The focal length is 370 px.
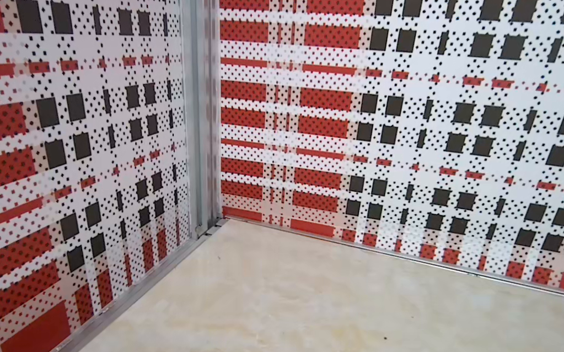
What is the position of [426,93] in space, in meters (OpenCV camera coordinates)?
(0.172, -0.088, 0.469)

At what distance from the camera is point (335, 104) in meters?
0.504

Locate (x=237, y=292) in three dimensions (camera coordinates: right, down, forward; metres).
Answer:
(-0.047, 0.117, 0.384)

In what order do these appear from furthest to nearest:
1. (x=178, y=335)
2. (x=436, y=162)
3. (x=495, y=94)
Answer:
(x=436, y=162) → (x=495, y=94) → (x=178, y=335)

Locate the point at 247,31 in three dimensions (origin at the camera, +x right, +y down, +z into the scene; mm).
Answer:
(-45, -170, 508)

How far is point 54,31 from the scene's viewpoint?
0.326 m

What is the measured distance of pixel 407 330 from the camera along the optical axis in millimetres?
346

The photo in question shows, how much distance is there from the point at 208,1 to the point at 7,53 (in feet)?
0.855

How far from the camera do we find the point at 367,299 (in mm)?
386

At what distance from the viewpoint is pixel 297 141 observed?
532 mm

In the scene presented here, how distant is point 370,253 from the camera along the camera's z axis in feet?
1.570

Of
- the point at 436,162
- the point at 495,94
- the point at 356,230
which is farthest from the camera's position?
the point at 356,230

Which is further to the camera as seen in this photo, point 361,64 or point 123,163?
point 361,64

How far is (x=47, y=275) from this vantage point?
0.337 metres

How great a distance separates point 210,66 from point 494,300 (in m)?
0.436

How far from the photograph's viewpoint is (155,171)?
47.7cm

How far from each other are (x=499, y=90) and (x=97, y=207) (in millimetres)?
459

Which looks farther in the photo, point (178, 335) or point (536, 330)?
point (536, 330)

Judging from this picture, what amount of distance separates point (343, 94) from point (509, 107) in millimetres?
188

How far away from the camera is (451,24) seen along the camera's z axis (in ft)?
1.445

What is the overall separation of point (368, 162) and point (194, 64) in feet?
0.849

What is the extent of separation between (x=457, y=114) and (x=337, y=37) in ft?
0.548

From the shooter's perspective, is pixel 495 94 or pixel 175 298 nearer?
pixel 175 298
